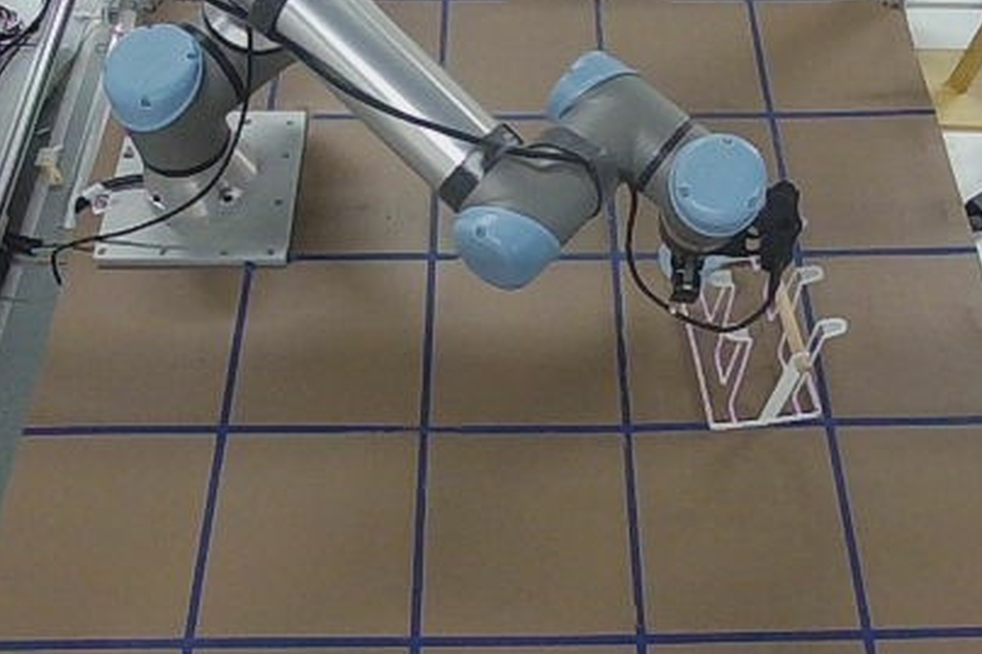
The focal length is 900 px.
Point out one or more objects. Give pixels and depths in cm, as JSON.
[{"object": "wooden mug tree stand", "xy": [978, 81], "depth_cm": 139.5}]
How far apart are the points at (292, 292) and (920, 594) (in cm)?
81.5
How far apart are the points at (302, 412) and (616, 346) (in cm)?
39.0
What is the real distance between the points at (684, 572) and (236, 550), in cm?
49.3
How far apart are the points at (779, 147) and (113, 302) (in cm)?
91.9
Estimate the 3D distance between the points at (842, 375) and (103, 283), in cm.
94.1
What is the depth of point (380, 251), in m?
1.19
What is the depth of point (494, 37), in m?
1.38
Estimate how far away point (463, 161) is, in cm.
68.0
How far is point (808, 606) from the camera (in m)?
0.96
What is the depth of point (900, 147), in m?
1.26
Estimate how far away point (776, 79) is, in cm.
133.2
